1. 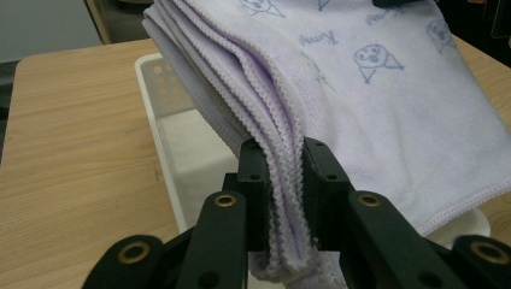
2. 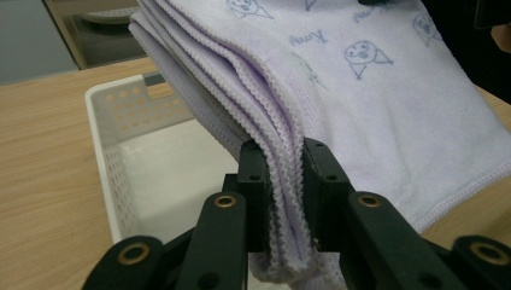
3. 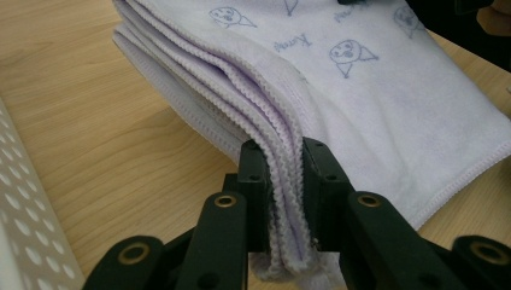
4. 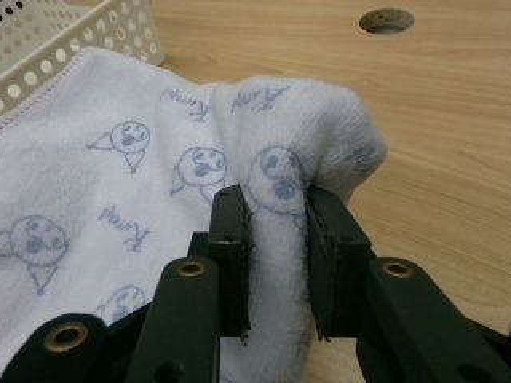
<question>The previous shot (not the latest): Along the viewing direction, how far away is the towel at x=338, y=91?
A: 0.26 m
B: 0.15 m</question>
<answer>B</answer>
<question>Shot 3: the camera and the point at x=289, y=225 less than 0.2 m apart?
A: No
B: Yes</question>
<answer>B</answer>
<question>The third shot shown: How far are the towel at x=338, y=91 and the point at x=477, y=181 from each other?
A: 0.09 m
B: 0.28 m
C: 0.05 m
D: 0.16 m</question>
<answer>D</answer>
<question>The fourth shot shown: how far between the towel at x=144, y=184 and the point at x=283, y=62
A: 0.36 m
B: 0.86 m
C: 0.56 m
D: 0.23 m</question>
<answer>D</answer>
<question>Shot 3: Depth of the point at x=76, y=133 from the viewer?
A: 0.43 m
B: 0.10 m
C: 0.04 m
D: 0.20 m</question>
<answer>D</answer>
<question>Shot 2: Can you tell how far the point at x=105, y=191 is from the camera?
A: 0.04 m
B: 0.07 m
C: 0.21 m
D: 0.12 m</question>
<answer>C</answer>
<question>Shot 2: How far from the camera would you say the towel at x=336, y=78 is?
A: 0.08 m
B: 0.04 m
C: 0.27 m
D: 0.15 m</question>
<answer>D</answer>
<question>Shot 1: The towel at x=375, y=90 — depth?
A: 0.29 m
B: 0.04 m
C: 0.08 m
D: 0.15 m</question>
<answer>D</answer>
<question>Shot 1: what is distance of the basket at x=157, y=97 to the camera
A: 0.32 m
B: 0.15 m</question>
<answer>A</answer>
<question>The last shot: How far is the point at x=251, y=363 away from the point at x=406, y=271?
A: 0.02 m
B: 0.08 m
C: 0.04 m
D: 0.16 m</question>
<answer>C</answer>
